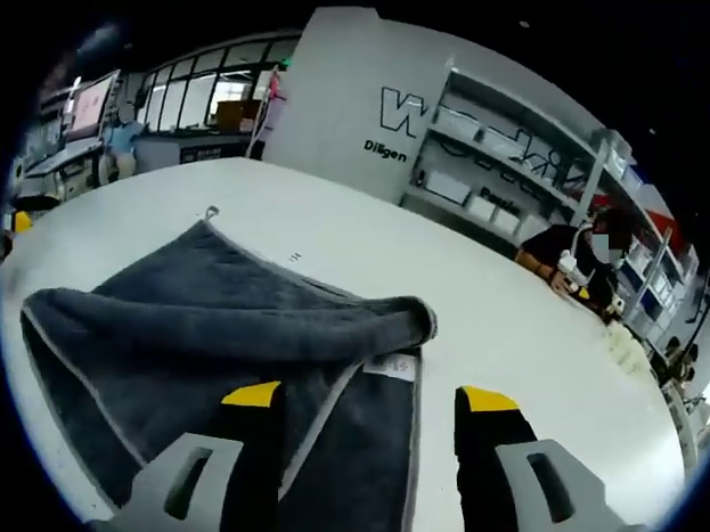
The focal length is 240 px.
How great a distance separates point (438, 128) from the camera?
5.279 ft

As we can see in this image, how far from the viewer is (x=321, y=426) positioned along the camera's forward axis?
0.490ft

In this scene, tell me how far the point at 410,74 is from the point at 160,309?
2752mm

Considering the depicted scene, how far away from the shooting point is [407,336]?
0.216 m

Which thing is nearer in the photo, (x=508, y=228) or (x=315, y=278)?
(x=315, y=278)

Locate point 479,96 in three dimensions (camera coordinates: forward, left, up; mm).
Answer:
(1622, -1129, 1618)

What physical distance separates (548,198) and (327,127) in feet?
8.220

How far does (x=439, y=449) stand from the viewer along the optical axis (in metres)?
0.153

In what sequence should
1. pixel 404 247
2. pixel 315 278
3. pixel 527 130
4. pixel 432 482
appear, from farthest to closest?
pixel 527 130 → pixel 404 247 → pixel 315 278 → pixel 432 482

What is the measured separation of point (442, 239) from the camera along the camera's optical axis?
66.9 cm

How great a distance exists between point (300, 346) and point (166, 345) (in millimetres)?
107

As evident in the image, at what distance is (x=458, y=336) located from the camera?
300 millimetres

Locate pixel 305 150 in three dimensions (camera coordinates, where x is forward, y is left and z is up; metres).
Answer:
(2.433, 0.549, 1.282)

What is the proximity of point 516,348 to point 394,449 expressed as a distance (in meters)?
0.285

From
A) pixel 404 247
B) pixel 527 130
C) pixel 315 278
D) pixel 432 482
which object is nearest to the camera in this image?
pixel 432 482

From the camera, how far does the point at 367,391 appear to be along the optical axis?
0.189m

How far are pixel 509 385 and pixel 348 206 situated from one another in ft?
1.872

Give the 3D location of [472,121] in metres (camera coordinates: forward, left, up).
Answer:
(1.670, -1.012, 1.300)

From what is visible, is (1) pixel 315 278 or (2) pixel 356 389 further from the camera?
(1) pixel 315 278

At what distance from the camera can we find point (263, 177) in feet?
2.339

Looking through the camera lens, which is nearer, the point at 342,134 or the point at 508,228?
the point at 508,228

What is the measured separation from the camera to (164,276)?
0.722 ft

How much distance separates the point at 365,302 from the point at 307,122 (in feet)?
8.654
